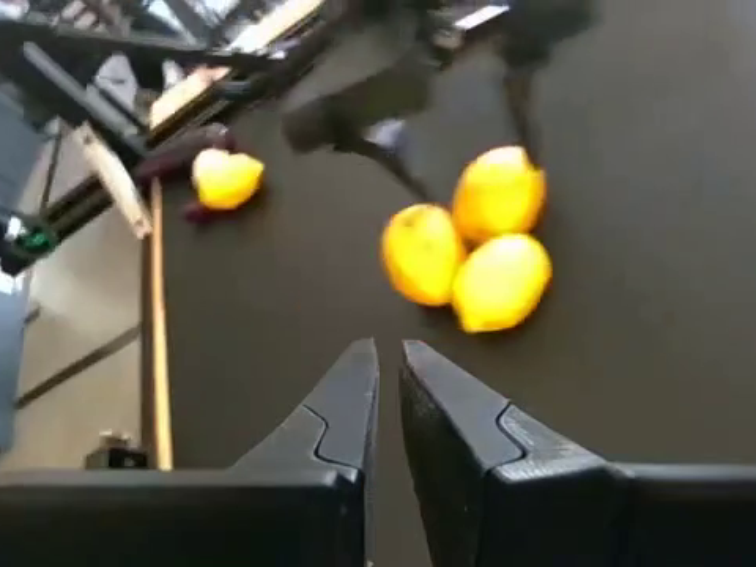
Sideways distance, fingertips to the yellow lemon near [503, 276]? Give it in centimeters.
8.3 to the right
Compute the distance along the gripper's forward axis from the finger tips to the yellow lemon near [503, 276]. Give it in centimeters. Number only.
20.1
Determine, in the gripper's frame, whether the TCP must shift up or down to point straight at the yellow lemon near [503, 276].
down
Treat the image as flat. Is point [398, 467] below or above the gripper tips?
below
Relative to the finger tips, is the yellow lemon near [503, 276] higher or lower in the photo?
higher
